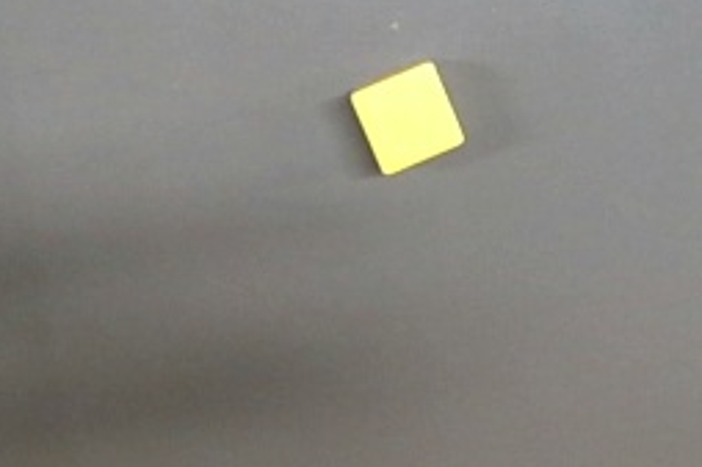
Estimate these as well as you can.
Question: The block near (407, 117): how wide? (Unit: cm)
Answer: 5.6 cm

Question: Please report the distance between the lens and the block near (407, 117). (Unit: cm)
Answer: 60.9 cm

